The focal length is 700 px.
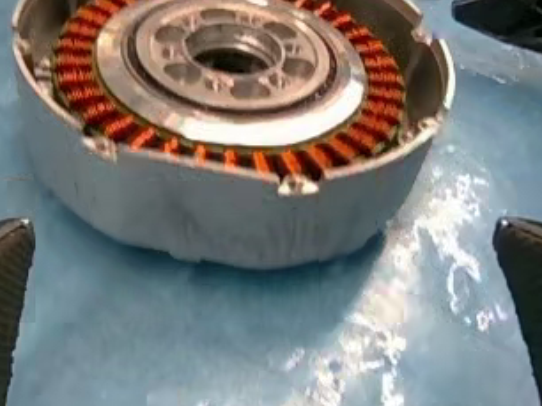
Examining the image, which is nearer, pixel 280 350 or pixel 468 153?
pixel 280 350

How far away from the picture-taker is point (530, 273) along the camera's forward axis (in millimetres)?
101

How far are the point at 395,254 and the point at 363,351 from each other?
2.8 centimetres

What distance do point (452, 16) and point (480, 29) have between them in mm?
24

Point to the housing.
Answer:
(234, 101)

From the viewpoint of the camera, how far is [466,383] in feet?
0.461

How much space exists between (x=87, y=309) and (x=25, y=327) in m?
0.012

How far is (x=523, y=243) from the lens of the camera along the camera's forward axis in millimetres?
101

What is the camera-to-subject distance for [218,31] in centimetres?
16.1

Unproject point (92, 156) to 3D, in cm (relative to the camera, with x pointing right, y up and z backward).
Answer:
(-3.2, 0.8, -12.3)

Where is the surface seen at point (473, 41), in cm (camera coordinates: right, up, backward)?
(6.5, 5.2, -23.1)

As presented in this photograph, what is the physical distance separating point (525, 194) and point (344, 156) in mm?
67

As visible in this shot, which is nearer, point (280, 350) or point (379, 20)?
point (280, 350)

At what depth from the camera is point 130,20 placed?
0.159m

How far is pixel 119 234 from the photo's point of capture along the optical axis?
0.136 m

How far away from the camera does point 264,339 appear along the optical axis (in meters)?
0.138

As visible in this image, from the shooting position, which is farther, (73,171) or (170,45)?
(170,45)

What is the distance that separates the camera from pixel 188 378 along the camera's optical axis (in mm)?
129
